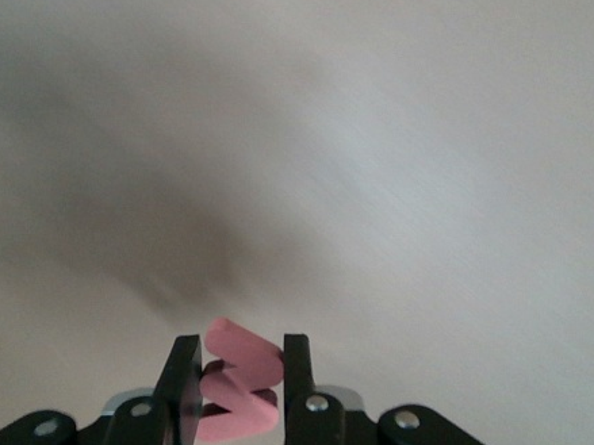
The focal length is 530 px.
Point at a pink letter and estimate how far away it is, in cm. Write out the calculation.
Position in the image: (248, 396)
Endpoints: (236, 439), (246, 328)
Apparent size = sqrt((246 - 236)^2 + (439 - 328)^2) = 111 px
Real size: about 3.2 cm
Distance = focal length * real size / apparent size = 530 * 3.2 / 111 = 15.3 cm
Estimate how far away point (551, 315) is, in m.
0.22
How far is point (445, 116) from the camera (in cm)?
20.6
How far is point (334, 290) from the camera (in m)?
0.21
